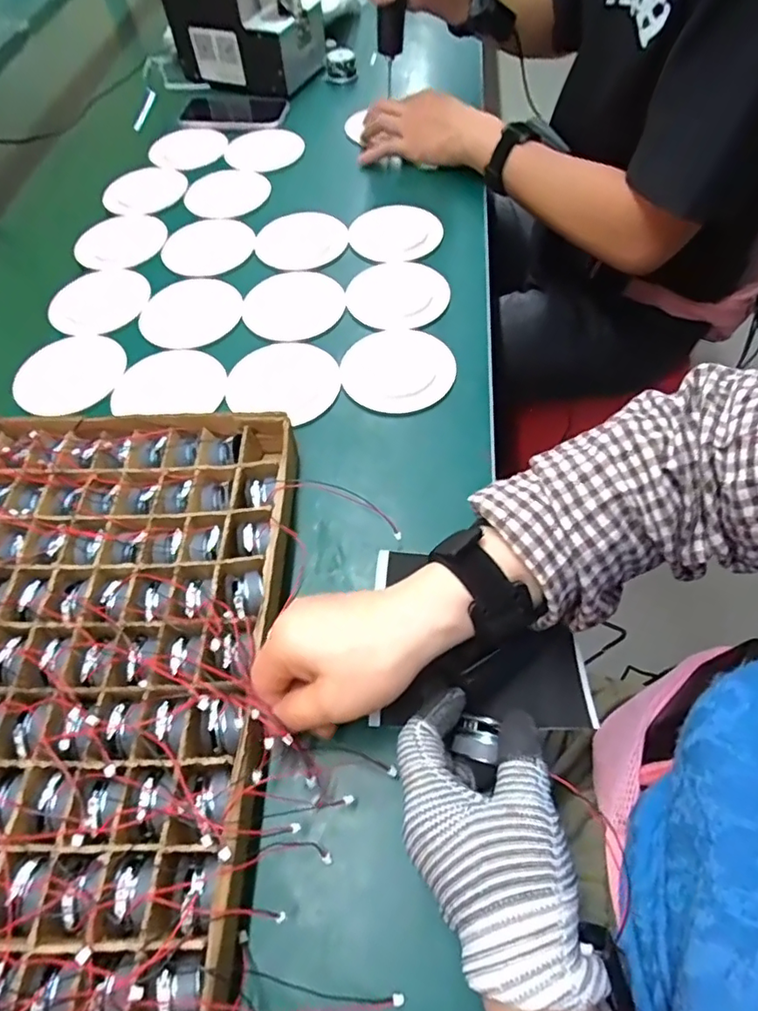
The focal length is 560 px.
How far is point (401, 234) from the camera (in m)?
0.615
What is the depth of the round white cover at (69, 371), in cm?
52.6
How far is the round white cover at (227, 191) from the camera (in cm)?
68.8
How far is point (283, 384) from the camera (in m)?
0.507
